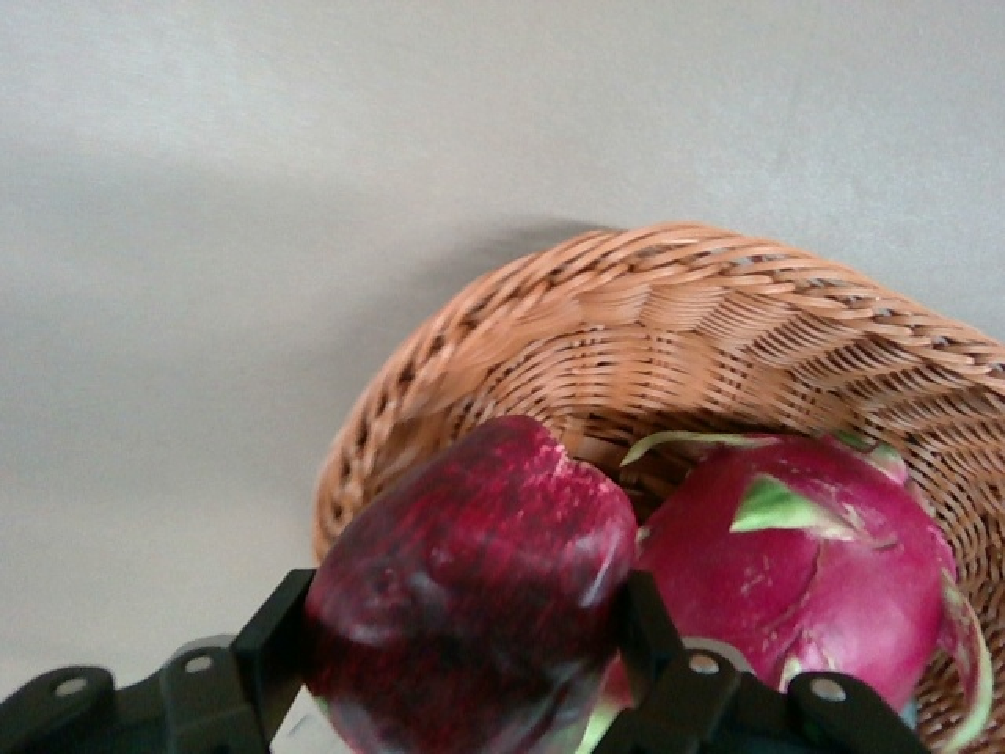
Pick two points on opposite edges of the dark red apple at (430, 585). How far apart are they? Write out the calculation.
Physical span ≈ 6.3 cm
Opposite edges: (313, 585), (621, 585)
Apparent span = 621 - 313 = 308 px
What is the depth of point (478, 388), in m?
0.231
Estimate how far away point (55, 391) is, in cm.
27.3
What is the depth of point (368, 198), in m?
0.248
